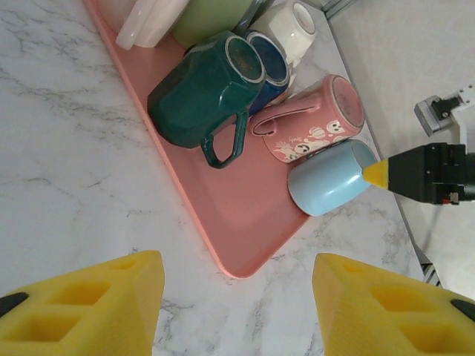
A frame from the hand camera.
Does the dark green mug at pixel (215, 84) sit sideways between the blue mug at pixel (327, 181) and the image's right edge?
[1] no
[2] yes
1
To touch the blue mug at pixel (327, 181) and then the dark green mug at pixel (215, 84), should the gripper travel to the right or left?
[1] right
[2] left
2
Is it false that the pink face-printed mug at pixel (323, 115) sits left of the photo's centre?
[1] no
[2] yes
2
